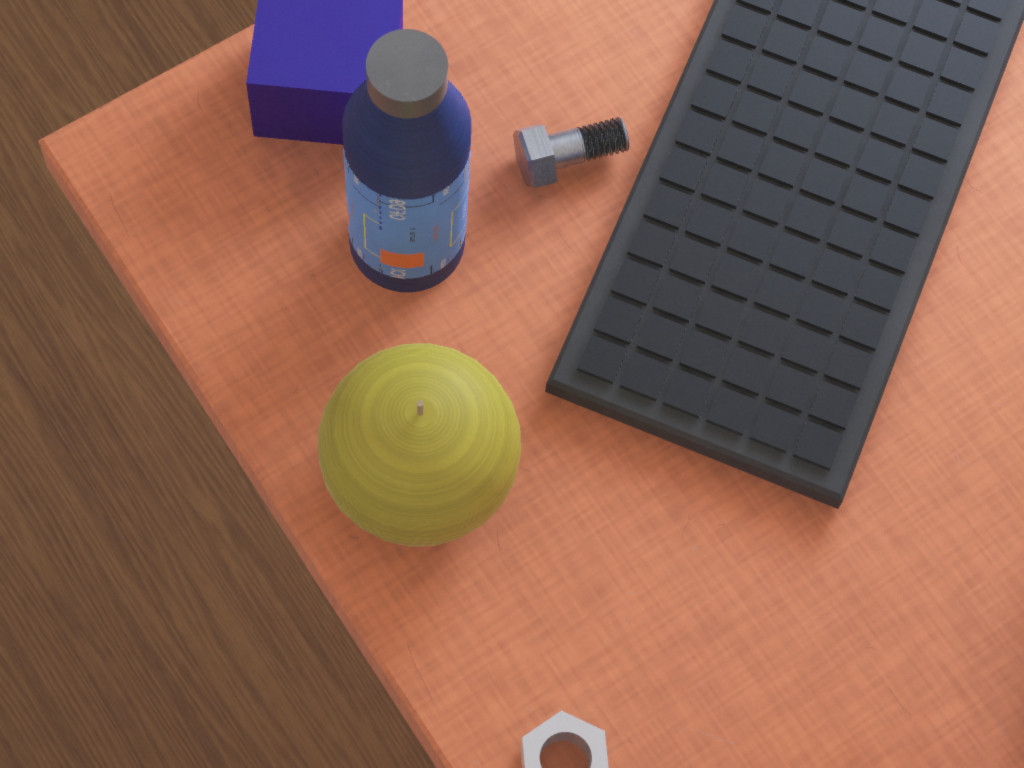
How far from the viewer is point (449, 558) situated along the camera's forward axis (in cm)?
90.4

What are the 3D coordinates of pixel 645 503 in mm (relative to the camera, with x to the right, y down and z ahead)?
(55, 49, 916)

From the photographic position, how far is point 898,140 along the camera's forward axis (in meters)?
0.96

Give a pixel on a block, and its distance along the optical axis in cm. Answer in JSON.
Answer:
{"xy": [311, 63], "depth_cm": 92.9}

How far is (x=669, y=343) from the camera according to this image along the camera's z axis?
0.92 meters

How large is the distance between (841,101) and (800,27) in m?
0.04

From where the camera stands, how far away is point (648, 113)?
38.62 inches

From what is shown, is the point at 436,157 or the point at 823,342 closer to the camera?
the point at 436,157

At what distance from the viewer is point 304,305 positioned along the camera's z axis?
0.94 metres

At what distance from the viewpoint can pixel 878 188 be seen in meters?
0.95

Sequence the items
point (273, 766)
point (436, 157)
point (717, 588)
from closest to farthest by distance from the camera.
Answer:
point (436, 157)
point (717, 588)
point (273, 766)

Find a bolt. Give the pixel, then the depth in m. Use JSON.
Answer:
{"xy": [565, 148], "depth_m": 0.951}

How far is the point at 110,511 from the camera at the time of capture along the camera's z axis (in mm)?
1613

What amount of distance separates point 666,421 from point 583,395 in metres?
0.04

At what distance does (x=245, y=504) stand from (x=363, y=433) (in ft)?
2.58

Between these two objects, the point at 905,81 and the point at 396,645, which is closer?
the point at 396,645

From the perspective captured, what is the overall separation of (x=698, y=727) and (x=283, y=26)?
13.20 inches

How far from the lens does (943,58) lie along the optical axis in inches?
38.64

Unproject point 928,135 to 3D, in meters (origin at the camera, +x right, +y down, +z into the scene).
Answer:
(0.180, -0.107, 0.964)
